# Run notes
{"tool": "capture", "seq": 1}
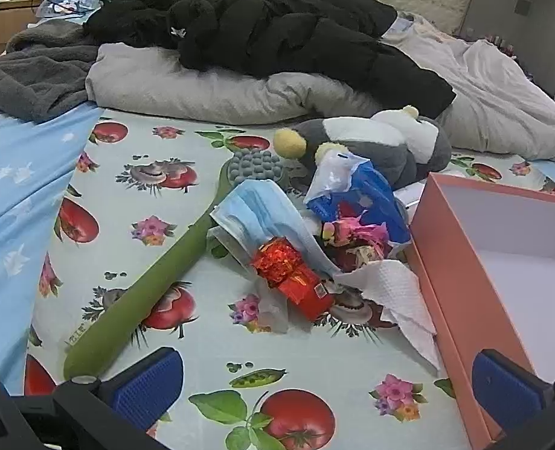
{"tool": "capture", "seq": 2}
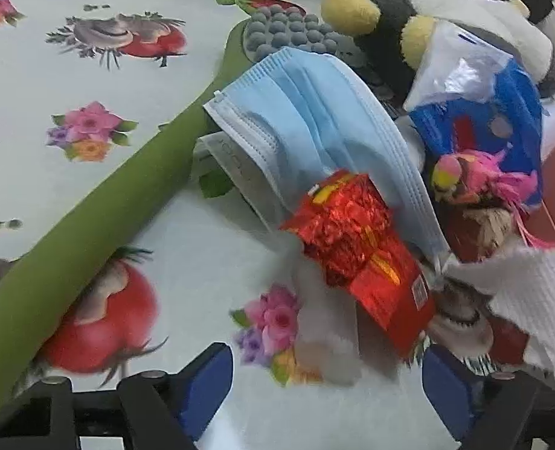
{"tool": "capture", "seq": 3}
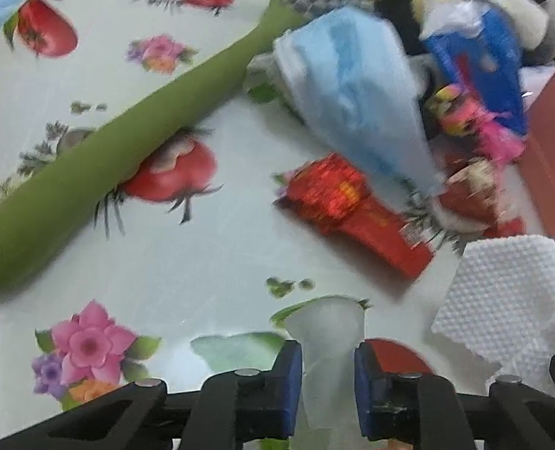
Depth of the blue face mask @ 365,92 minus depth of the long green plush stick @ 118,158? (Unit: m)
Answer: Looks like 0.043m.
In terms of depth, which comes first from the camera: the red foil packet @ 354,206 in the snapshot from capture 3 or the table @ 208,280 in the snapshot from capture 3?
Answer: The table sits closer.
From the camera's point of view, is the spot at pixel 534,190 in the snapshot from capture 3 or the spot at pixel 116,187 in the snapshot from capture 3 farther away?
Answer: I think the spot at pixel 534,190 in the snapshot from capture 3.
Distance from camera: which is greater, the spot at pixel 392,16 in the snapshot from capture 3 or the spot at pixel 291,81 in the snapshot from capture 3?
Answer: It's the spot at pixel 392,16 in the snapshot from capture 3.
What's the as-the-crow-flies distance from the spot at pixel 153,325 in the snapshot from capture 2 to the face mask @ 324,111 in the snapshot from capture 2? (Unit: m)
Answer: Close to 0.145m.
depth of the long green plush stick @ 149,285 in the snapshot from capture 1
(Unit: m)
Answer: Close to 0.469m.
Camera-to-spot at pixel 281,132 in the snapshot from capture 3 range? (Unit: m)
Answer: 0.325m, roughly.
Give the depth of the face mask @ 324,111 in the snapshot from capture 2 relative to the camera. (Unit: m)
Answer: That's 0.247m.
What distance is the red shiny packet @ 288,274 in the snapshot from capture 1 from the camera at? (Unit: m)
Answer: Maybe 0.503m.
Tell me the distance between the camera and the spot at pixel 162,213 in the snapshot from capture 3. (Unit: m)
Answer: It's about 0.250m away.
